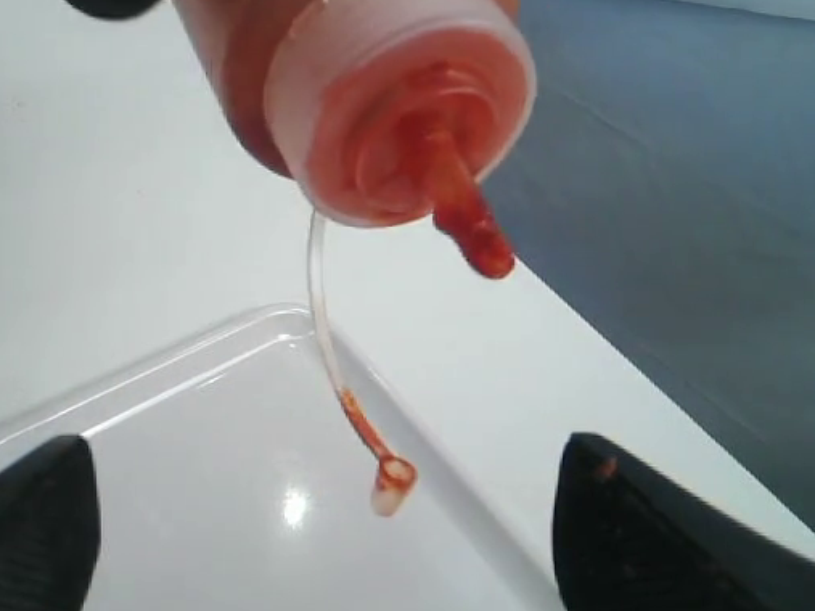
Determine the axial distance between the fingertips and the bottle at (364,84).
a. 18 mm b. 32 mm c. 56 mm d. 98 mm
b.
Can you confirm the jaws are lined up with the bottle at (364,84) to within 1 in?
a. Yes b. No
b.
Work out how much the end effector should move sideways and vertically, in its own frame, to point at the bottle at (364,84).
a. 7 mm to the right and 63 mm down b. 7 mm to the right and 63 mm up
b.
